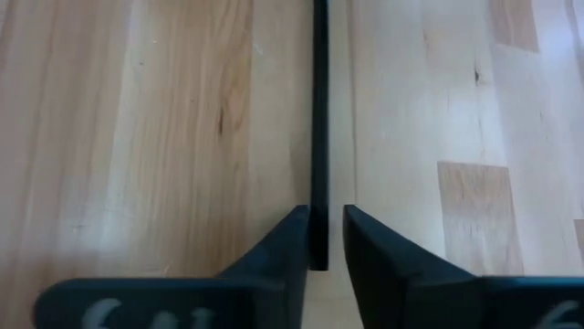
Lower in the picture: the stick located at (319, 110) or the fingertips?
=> the fingertips
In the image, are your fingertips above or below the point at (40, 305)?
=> above
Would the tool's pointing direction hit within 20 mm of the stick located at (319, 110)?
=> nope
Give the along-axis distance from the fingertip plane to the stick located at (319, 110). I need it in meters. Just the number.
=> 0.010
